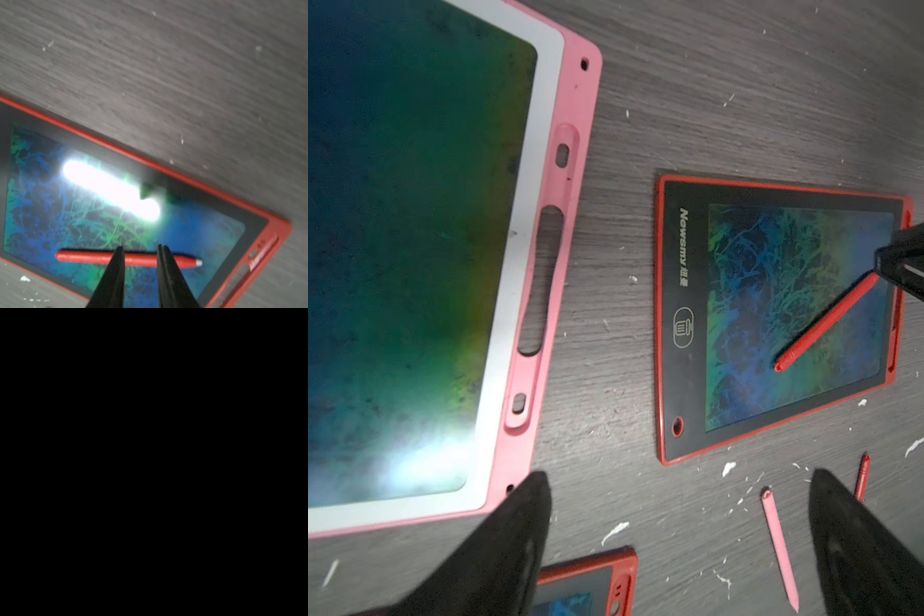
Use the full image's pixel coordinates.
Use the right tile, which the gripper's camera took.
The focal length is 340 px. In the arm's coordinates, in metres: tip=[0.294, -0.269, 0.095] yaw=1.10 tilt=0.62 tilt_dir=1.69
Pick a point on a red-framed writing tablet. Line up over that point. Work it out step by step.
Red-framed writing tablet: pixel (758, 299)
Spot straight below the gripper: (584, 393)
Error right in the picture ≈ 0.104 m
Error up in the picture ≈ 0.035 m
Picture right, in the arm's axes = (cos(yaw), sin(yaw)) = (cos(1.10), sin(1.10)) = (0.454, 0.891)
Picture up, in the arm's axes = (-sin(yaw), cos(yaw)) = (-0.891, 0.454)
Move = error right × picture right + error up × picture up = 0.104 × (0.454, 0.891) + 0.035 × (-0.891, 0.454) = (0.016, 0.109) m
New position = tip + move = (0.294, -0.269) + (0.016, 0.109) = (0.310, -0.160) m
Length of the move = √(0.016² + 0.109²) = 0.110 m
Already lined up (within 0.02 m)? 0.110 ≥ 0.02, so no
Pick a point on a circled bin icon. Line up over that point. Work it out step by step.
Circled bin icon: pixel (682, 326)
Spot straight below the gripper: (584, 393)
Error right in the picture ≈ 0.053 m
Error up in the picture ≈ 0.025 m
Picture right, in the arm's axes = (cos(yaw), sin(yaw)) = (cos(1.10), sin(1.10)) = (0.454, 0.891)
Picture up, in the arm's axes = (-sin(yaw), cos(yaw)) = (-0.891, 0.454)
Move = error right × picture right + error up × picture up = 0.053 × (0.454, 0.891) + 0.025 × (-0.891, 0.454) = (0.002, 0.059) m
New position = tip + move = (0.294, -0.269) + (0.002, 0.059) = (0.296, -0.210) m
Length of the move = √(0.002² + 0.059²) = 0.059 m
Already lined up (within 0.02 m)? 0.059 ≥ 0.02, so no
